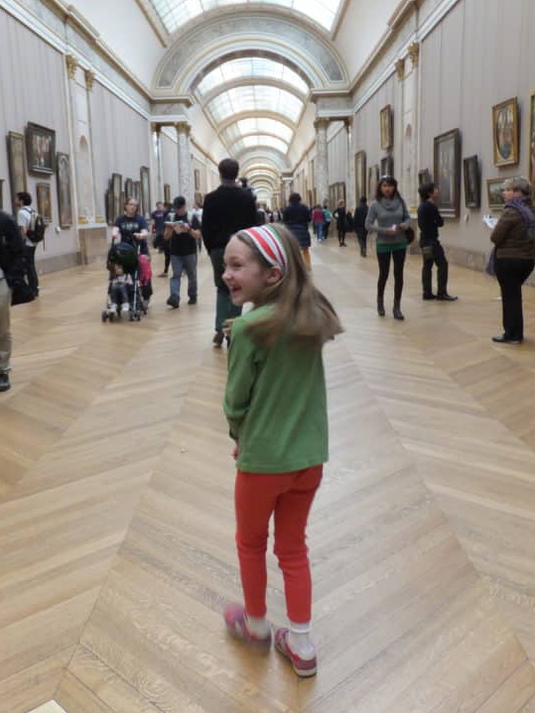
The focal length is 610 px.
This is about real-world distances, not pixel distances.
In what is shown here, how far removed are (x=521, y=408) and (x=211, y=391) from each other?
2265mm

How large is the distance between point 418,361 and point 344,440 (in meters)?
2.04

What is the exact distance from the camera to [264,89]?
1792 inches

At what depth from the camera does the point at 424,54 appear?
15.2 m

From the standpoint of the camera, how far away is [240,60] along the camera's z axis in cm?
3633

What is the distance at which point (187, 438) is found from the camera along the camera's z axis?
3849 millimetres

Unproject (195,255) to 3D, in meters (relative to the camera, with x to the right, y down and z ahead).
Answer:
(-1.04, -1.45, 8.55)

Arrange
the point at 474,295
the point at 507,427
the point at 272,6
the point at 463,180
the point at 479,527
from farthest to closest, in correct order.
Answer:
the point at 272,6
the point at 463,180
the point at 474,295
the point at 507,427
the point at 479,527

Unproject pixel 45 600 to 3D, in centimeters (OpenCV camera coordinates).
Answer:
(-84, 91, 230)

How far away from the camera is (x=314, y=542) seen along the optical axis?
269cm

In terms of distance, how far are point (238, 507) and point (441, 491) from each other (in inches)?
60.9

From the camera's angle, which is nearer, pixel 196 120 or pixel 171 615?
pixel 171 615

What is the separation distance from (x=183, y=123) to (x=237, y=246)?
28.1 metres

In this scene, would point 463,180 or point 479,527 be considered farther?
point 463,180

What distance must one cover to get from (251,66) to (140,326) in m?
35.6

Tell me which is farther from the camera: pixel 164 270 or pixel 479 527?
pixel 164 270

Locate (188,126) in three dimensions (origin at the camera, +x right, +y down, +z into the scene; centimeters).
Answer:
(-380, -1101, 2816)

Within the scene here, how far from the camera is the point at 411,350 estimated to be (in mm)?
5961

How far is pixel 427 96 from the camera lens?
1516cm

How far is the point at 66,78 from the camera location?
15.5 meters

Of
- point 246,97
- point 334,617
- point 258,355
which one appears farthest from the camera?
point 246,97

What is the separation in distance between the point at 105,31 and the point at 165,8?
7484 mm

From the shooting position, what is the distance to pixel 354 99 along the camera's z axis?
1031 inches
